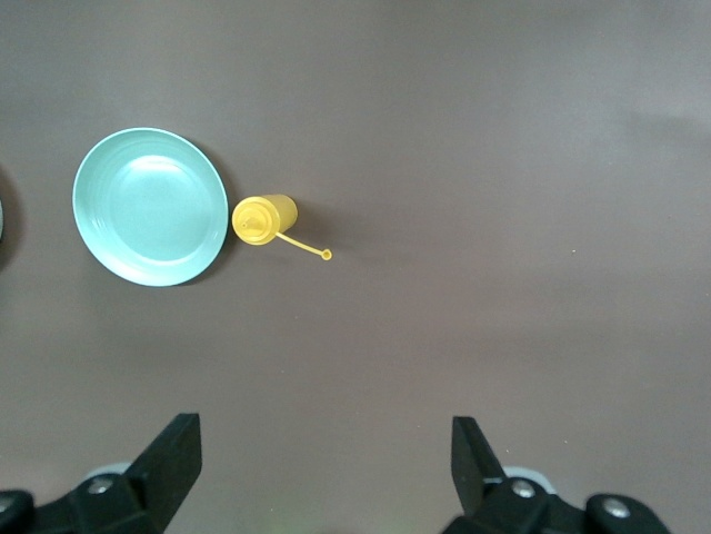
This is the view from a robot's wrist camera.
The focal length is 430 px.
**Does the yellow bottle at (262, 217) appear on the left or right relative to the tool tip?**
left

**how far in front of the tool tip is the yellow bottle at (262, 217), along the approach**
about 25.9 cm

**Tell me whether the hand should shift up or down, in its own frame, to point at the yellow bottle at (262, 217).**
up

